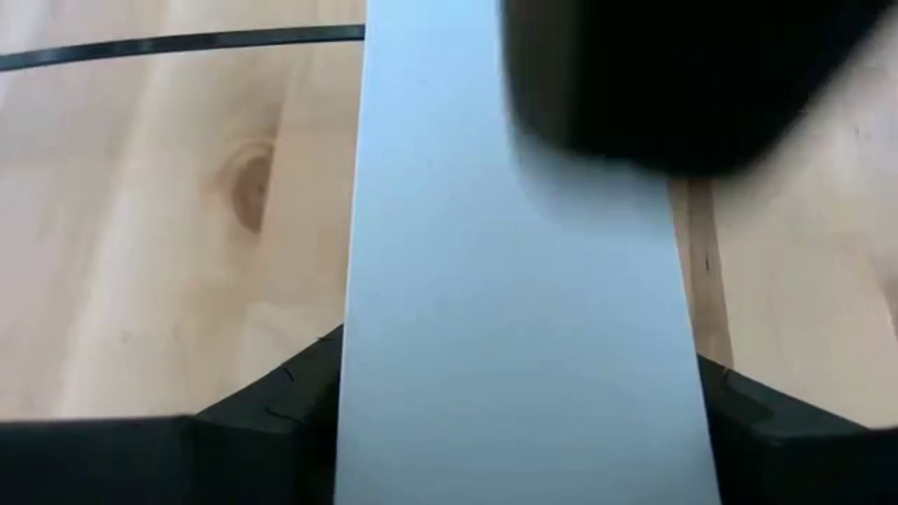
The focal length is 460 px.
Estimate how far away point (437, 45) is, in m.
0.080
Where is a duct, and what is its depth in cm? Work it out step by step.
Position in the image: (519, 281)
Edges: (351, 252), (678, 252)
Size in pixels = 678 − 351 = 327 px
True size ≈ 5.0 cm
Depth = focal length × true size ÷ size in pixels = 460 × 5.0 ÷ 327 = 7.0 cm
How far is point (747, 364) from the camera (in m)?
0.127
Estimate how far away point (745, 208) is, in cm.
14.4
